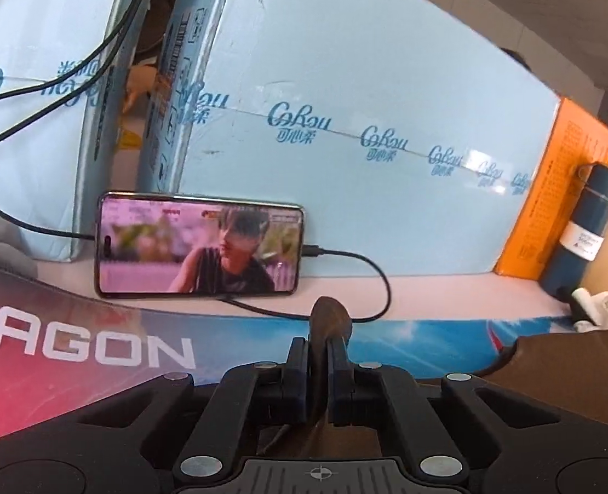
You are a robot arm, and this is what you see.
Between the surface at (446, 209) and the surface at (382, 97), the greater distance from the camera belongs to the surface at (446, 209).
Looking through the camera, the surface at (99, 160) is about 30.4 centimetres away.
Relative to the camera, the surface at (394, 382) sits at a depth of 9.1 centimetres.
